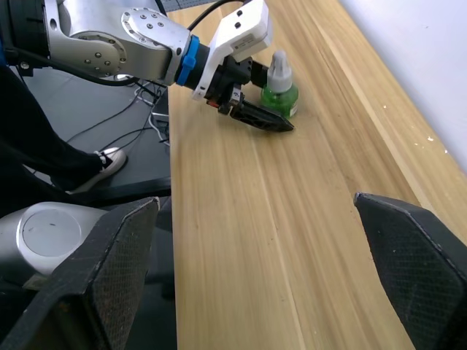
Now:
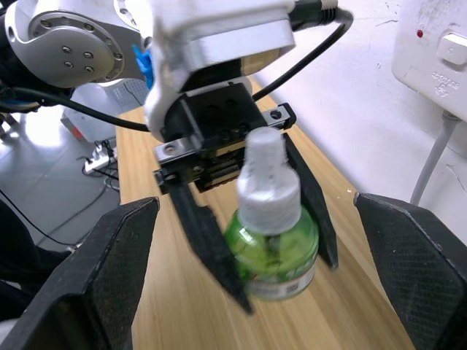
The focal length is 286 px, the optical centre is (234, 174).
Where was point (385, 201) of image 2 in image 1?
on the gripper
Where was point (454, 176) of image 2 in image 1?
out of view
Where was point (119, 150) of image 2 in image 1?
hidden
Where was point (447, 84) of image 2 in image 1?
out of view
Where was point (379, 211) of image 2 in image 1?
on the gripper
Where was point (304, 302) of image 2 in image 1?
[360, 245]
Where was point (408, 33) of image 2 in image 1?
out of view
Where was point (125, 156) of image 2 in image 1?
hidden
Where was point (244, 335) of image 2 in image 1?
[290, 264]
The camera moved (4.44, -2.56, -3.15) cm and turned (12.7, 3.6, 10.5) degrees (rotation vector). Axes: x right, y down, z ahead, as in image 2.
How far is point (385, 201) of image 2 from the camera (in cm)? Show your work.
Match in image 1: it moves with the camera, so can't triangulate
Depth by eye ≈ 9.1 cm
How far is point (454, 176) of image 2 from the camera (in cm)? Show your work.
Match in image 1: out of view, so can't triangulate
Depth by eye ≈ 20.9 cm
